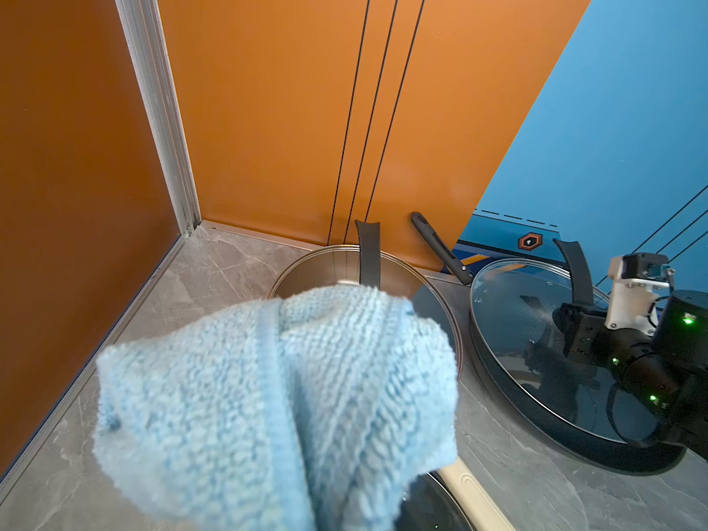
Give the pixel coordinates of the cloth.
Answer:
(273,405)

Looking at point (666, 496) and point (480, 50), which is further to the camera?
point (666, 496)

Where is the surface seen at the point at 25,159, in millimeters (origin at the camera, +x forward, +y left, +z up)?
(307, 389, 118)

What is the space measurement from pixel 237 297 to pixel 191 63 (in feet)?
1.290

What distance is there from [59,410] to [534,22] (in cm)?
83.3

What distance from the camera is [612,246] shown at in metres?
0.656

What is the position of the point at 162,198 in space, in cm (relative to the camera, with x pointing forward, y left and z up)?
(57.4, 40.0, 13.0)

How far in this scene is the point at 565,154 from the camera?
540 mm

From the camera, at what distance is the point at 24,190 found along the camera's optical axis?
31.1cm

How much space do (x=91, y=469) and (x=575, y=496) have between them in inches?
26.03

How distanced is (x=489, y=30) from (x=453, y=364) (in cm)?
50.3

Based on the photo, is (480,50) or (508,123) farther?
(508,123)

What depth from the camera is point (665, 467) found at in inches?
16.72

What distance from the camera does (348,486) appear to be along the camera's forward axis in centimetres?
6.6

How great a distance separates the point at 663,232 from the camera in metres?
0.626

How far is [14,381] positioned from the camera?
1.099 feet

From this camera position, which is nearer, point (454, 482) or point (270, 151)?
point (454, 482)

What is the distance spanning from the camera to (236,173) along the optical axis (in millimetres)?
609
